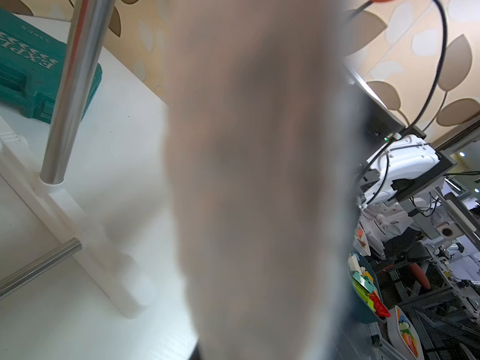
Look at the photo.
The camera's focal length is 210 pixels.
Operator: How far does the steel bar seen at [24, 275] sit from the gripper fingertips in centimeters?
Robot: about 26.9 cm
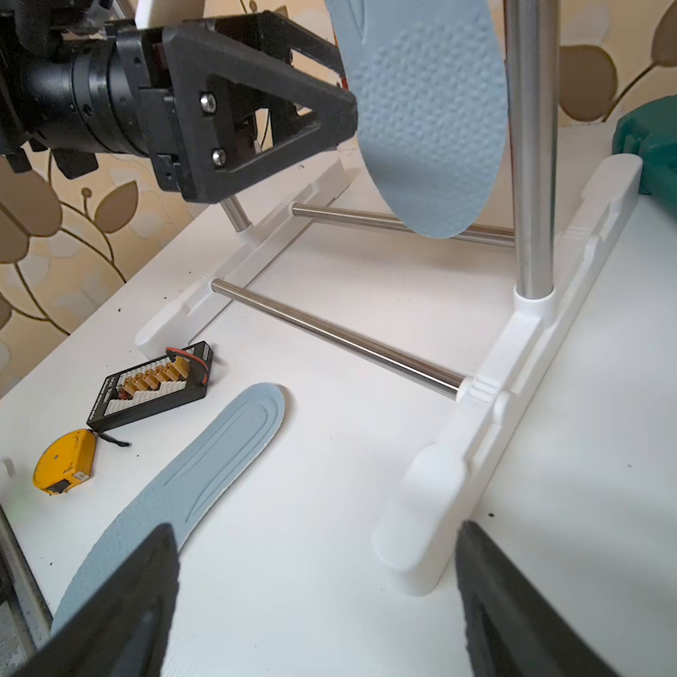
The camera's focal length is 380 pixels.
Operator: How far does the steel bar seen at [429, 374] sit from the gripper fingertips in centimeters?
Robot: about 23.7 cm
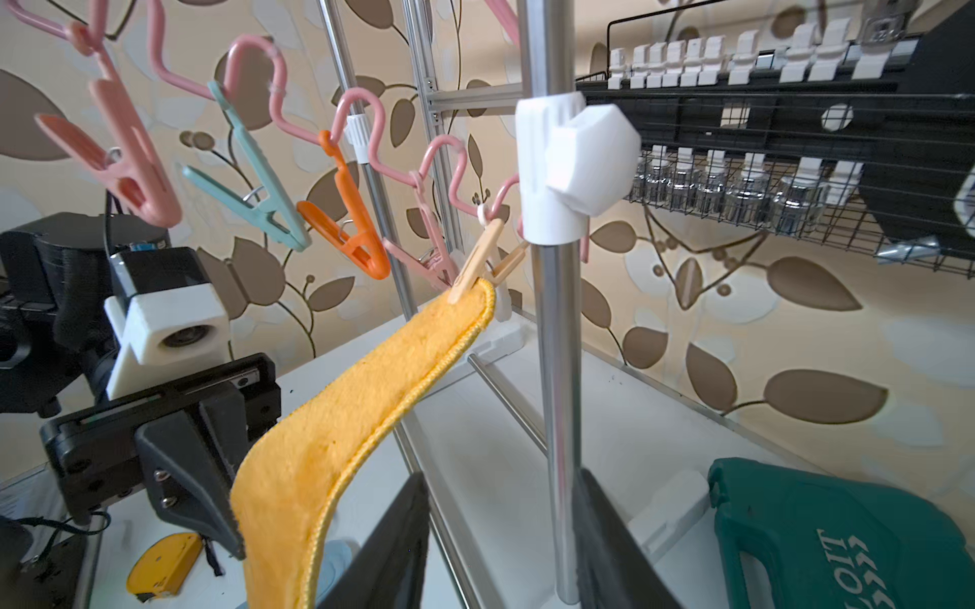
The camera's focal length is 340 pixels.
Operator: How far does the white clip seen at [746, 54] sit from the gripper fingertips in centimeters?
Robot: about 28.1 cm
